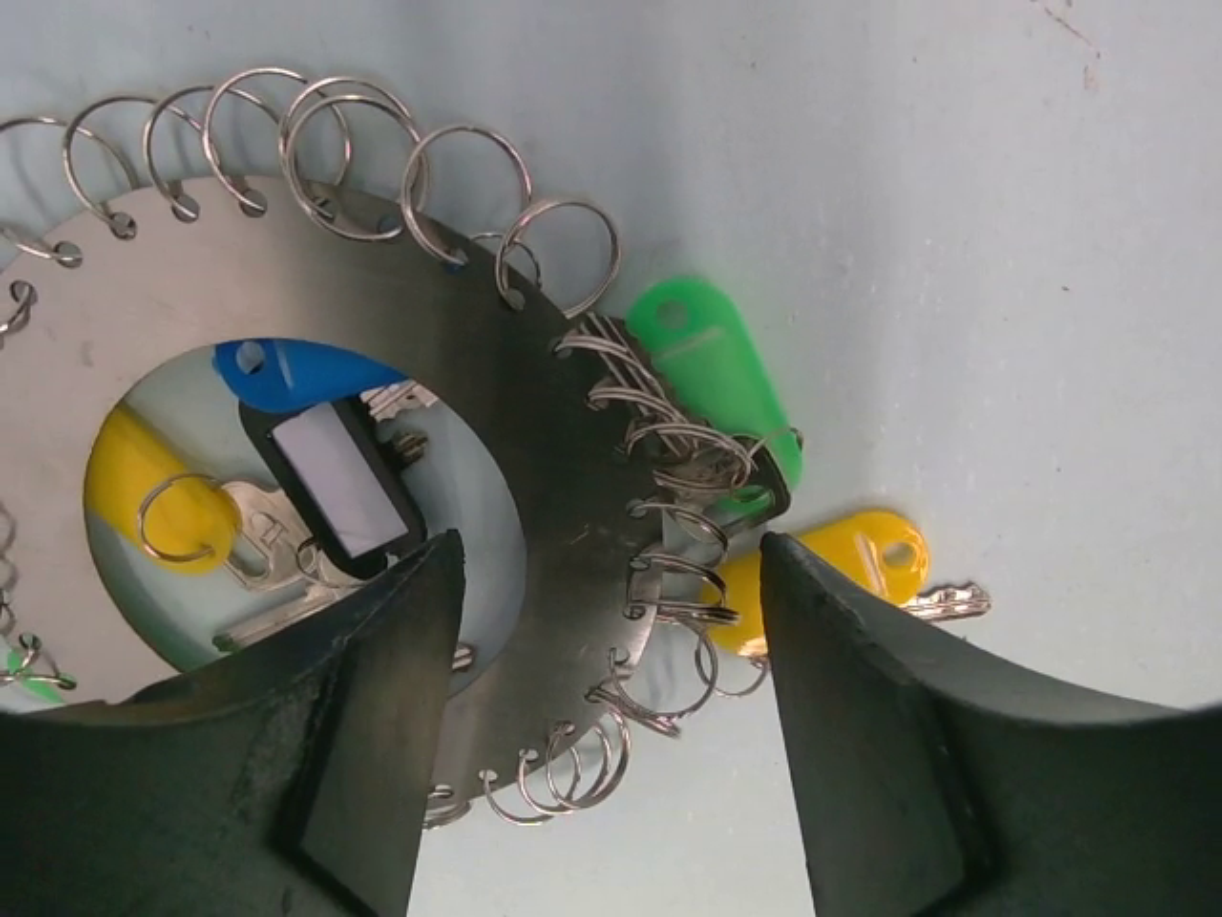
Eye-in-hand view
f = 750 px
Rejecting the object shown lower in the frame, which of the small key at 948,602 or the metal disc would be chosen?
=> The metal disc
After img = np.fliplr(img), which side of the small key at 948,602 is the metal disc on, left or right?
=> Right
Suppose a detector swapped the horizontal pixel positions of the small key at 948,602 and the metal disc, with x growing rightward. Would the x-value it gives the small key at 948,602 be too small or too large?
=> Too small
